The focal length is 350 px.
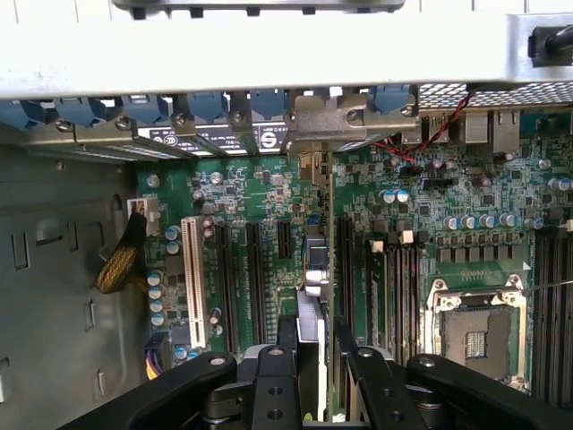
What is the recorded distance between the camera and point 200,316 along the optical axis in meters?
0.231

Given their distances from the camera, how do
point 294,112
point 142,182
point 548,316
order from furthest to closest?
point 548,316, point 142,182, point 294,112

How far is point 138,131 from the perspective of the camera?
12.6cm

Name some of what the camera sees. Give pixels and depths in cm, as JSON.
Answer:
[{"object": "open CPU socket", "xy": [474, 337], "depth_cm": 25.4}, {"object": "green motherboard", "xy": [251, 198], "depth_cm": 23.8}, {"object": "gpu", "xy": [315, 269], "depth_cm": 14.5}]

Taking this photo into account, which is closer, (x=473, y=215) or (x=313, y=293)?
(x=313, y=293)

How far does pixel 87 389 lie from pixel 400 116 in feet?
0.631

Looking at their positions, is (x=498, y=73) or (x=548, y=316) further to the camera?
(x=548, y=316)

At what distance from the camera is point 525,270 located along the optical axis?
0.826 ft

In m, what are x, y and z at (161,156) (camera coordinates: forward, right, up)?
(0.201, -0.071, 0.036)

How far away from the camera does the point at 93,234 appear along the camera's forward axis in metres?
0.189

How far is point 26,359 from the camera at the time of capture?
133 mm

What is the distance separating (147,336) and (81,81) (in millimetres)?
202

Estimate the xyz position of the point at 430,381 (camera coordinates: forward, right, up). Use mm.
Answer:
(94, 39, -44)

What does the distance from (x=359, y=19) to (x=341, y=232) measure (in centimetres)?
16.6

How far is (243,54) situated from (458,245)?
21.9 centimetres

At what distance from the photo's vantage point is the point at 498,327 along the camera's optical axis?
253mm

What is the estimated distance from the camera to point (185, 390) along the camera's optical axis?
87 mm

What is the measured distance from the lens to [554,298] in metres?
0.249
